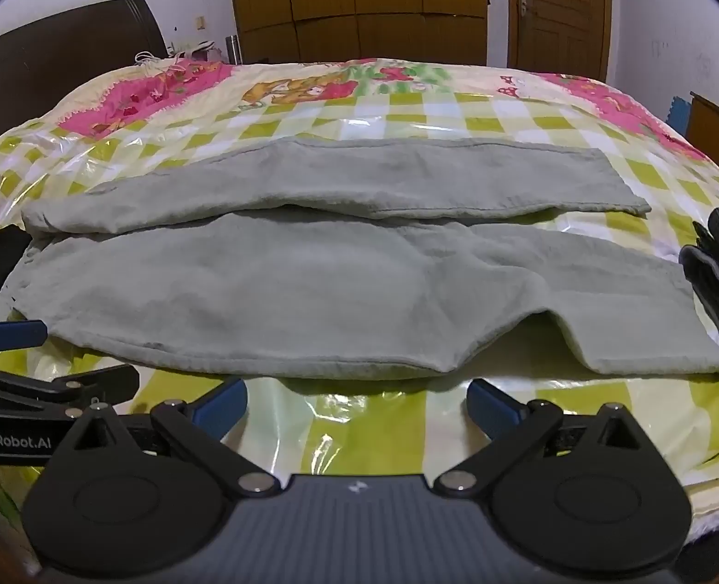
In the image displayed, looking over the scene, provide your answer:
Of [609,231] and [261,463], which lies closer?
[261,463]

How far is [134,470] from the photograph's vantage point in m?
0.050

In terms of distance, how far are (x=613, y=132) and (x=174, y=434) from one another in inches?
24.62

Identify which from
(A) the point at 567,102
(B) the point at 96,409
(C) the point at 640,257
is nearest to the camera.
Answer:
(B) the point at 96,409

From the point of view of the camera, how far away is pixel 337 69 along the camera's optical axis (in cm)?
93.1

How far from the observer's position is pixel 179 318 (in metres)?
0.190

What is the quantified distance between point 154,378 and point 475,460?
183 mm

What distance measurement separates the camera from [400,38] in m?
1.739

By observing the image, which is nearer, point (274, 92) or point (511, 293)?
point (511, 293)

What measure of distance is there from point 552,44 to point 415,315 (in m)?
2.930

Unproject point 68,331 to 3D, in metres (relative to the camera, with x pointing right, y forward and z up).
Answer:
(-0.219, 0.188, -0.027)

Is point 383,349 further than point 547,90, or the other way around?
point 547,90

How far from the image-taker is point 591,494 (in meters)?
0.044

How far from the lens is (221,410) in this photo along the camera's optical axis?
0.335 feet

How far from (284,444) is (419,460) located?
2.42 inches

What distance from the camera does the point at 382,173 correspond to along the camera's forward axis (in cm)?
30.6

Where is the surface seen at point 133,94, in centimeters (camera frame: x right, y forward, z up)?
(-66.8, 73.0, 59.7)

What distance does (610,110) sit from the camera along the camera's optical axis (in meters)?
0.590

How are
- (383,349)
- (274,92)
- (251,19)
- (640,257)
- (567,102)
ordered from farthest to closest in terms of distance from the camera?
1. (251,19)
2. (274,92)
3. (567,102)
4. (640,257)
5. (383,349)

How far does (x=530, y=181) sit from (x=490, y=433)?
285 mm

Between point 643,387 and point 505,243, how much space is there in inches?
5.60

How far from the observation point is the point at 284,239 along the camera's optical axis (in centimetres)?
25.4

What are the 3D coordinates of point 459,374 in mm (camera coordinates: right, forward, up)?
(51, 165, -42)
